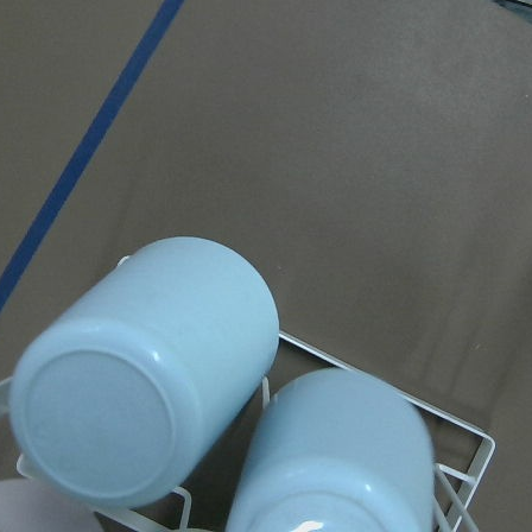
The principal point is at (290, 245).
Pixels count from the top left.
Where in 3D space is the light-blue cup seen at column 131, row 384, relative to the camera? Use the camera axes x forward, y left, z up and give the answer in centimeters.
(14.9, 4.3, -3.8)
